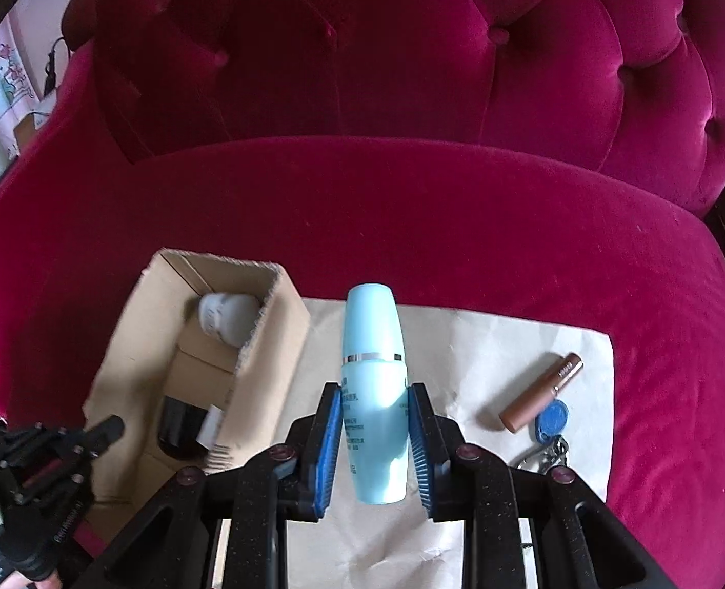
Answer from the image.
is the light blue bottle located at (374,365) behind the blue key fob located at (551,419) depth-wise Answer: no
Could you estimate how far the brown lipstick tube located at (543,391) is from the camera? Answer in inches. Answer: 7.4 in
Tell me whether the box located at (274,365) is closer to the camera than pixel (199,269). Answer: yes
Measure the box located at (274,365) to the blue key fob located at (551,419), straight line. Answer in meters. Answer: 0.192 m
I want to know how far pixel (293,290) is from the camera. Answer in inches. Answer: 7.9 in
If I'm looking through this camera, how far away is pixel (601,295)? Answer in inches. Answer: 9.0 in
